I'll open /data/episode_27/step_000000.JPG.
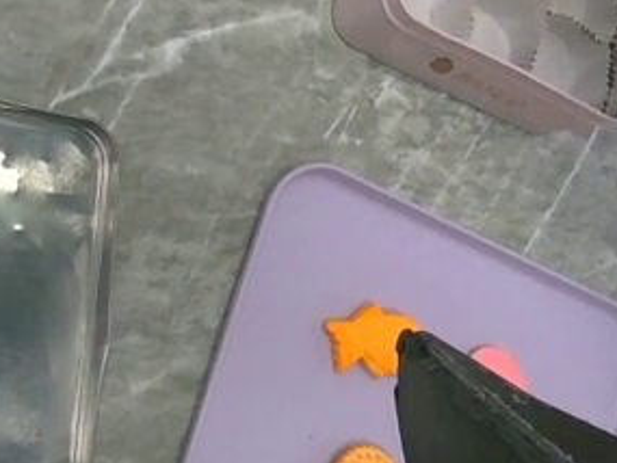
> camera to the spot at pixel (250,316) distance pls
0.444m
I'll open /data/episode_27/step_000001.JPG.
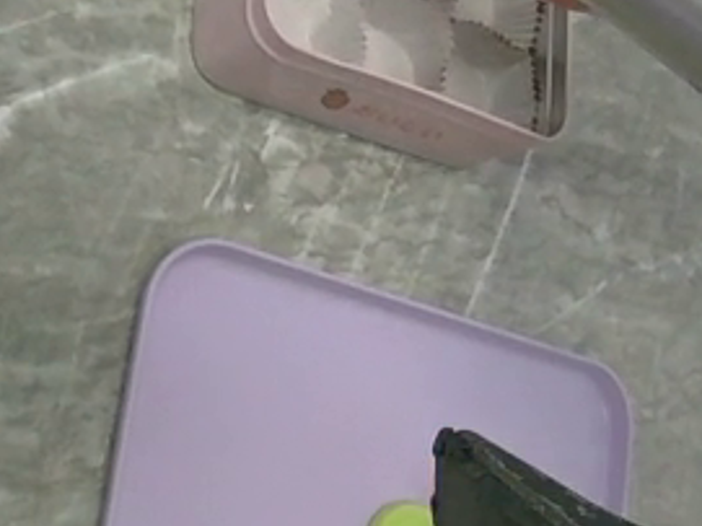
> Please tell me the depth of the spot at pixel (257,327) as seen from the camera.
0.452m
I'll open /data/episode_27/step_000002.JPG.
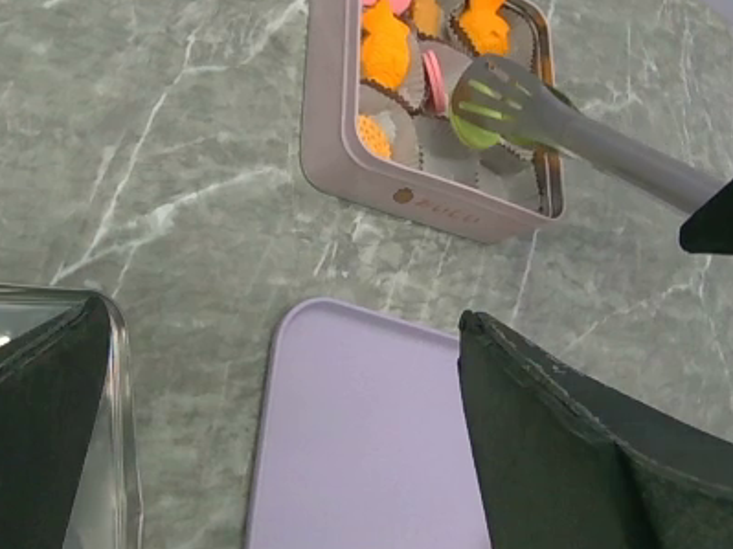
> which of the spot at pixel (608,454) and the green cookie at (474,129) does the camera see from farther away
The green cookie at (474,129)
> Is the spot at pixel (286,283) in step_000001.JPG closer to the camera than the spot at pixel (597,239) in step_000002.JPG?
Yes
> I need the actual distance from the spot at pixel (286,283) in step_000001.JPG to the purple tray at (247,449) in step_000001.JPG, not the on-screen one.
0.078m
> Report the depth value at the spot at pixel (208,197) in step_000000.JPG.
0.436m
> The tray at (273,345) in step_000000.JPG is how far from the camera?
0.452m
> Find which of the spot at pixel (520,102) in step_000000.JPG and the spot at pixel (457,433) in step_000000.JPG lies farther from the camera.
The spot at pixel (520,102) in step_000000.JPG
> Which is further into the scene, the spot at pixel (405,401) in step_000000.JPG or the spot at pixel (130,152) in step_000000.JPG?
The spot at pixel (130,152) in step_000000.JPG
